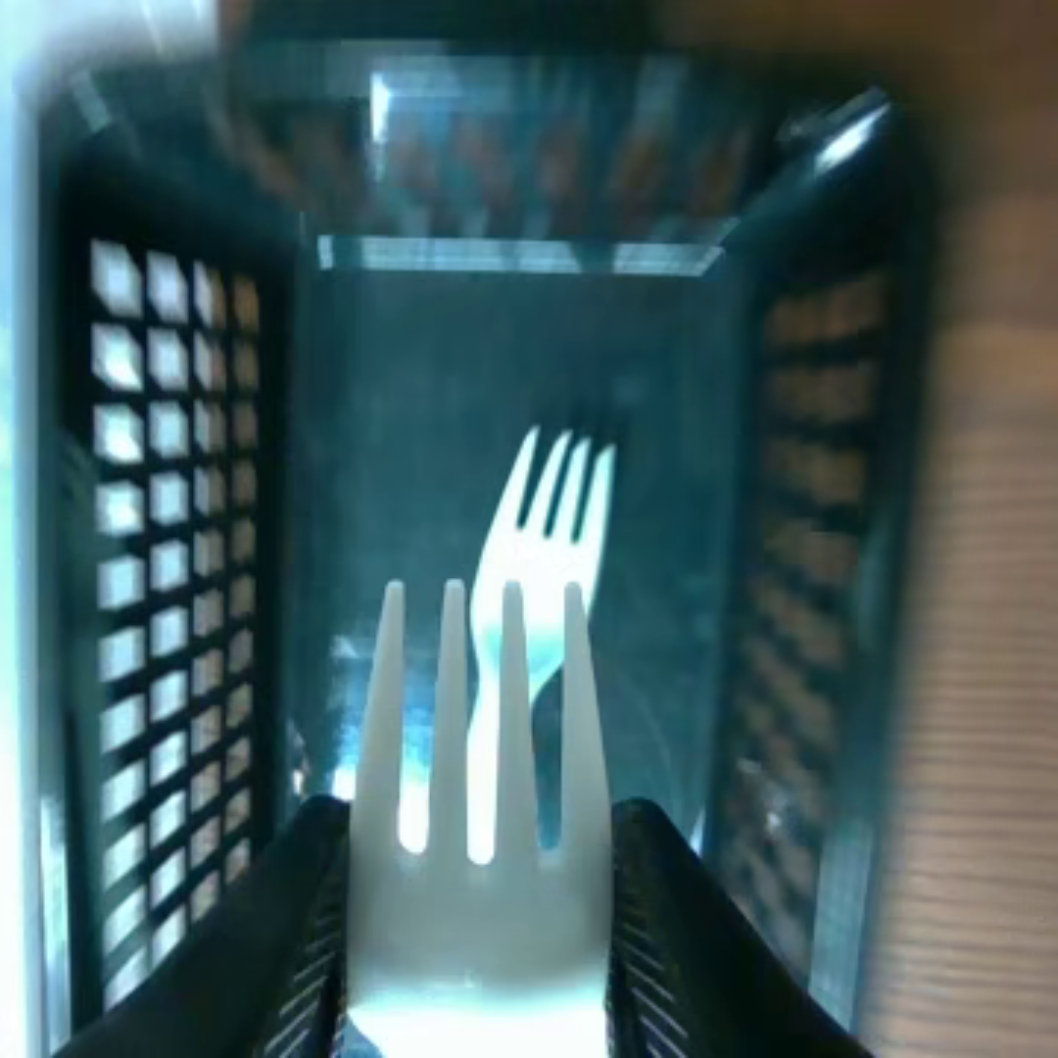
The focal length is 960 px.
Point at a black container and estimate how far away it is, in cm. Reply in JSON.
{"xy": [562, 230], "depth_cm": 19.1}
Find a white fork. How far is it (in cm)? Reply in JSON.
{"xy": [545, 559], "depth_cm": 21.1}
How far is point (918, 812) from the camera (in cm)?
21.1
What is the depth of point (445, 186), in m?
0.169
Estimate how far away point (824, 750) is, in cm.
15.9
